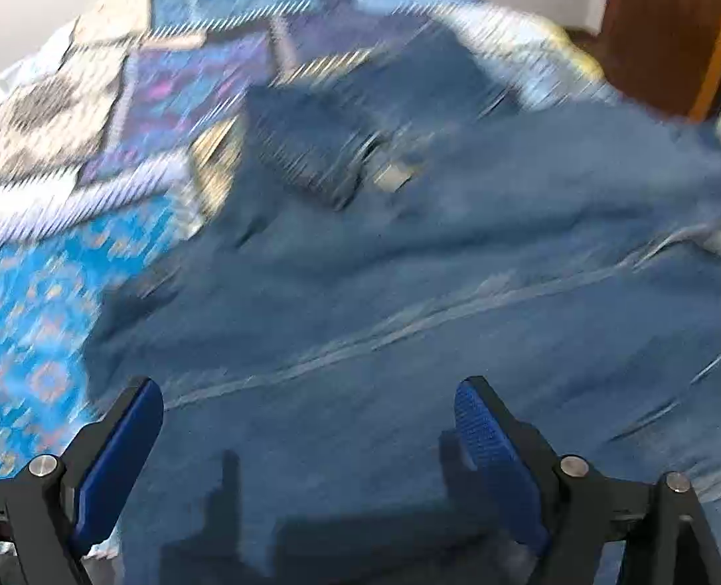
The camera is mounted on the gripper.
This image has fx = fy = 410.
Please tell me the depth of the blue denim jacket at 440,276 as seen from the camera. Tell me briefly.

Roughly 22.0 cm.

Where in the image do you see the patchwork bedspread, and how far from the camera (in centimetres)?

55,270, 26.9 cm

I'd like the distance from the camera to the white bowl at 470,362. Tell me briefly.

There isn't a white bowl in this view.

